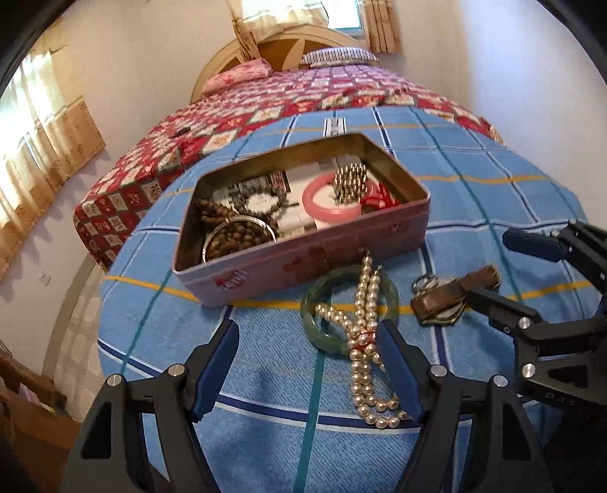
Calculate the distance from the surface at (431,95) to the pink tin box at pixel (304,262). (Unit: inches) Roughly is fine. 29 inches
